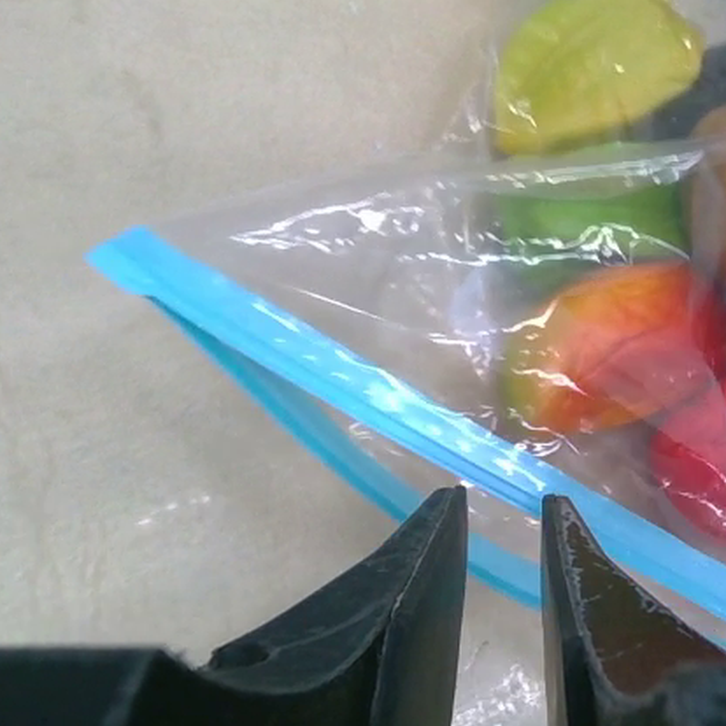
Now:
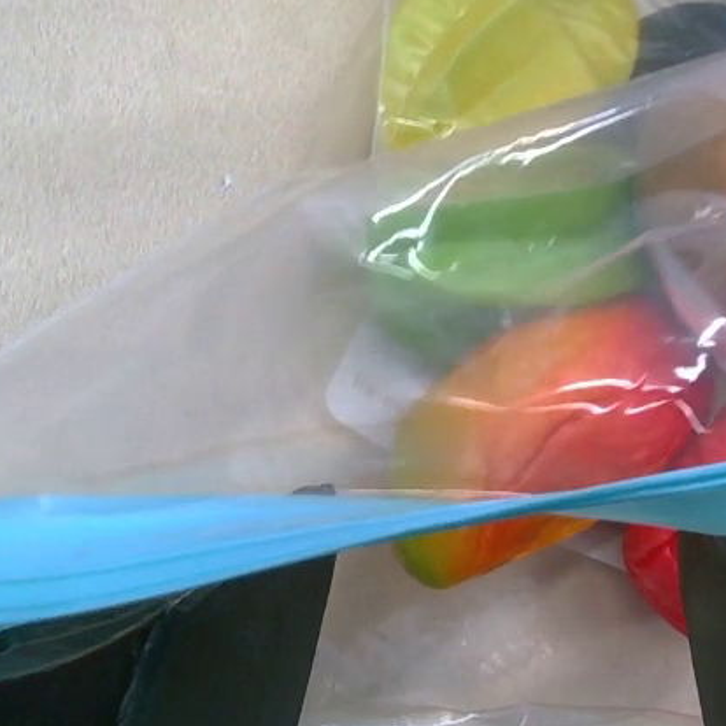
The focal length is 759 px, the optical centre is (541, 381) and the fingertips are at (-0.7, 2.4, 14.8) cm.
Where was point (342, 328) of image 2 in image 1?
[460, 269]
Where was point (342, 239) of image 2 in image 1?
[458, 210]
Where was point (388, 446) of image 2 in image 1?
[495, 348]
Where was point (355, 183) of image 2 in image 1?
[466, 176]
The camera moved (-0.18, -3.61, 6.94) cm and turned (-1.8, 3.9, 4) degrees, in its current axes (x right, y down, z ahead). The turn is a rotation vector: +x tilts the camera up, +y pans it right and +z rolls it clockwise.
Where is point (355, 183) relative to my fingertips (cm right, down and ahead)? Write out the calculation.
Match in image 1: (466, 176)
Lens distortion: small
Corrected for the turn = (466, 176) rotated by (1.8, -3.9, -4) degrees = (397, 156)
Shift in x = 397 - 355 = 42 px
Pixels from centre = 397 - 541 = -144 px
Depth = (focal length * move right - pixels from centre * move ahead) / shift = (759 * (-0.18) - (-144) * 6.94) / 42 = (-136.62 - (-999.36)) / 42 = 862.74 / 42 = 20.5 cm
Right of the camera = (x - centre x) * depth / focal length = (355 - 541) * 20.5 / 759 = -5.0 cm
Down from the camera = (y - centre y) * depth / focal length = (183 - 381) * 20.5 / 759 = -5.3 cm
Offset = (right, down, depth) - fingertips = (-5.0, -5.3, 20.5) - (-0.7, 2.4, 14.8) = (-4.3, -7.7, 5.7) cm
Between the fingers? no
